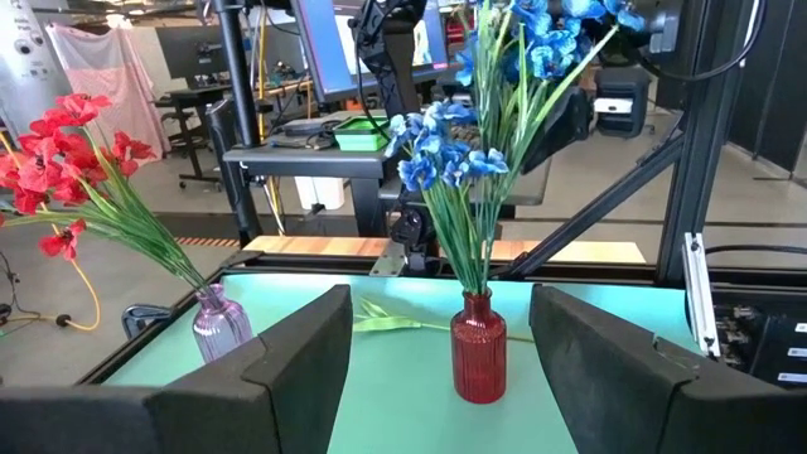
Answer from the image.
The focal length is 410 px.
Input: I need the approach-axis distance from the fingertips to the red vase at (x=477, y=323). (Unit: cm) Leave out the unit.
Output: 26.5
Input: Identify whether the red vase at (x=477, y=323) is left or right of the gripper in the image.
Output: right
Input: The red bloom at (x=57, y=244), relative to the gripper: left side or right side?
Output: left
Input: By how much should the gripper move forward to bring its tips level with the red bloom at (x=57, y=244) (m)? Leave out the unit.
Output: 0.193
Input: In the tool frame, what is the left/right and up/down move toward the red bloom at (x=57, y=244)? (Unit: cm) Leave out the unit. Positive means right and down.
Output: [-28.2, 6.1]
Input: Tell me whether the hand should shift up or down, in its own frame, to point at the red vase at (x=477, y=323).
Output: down
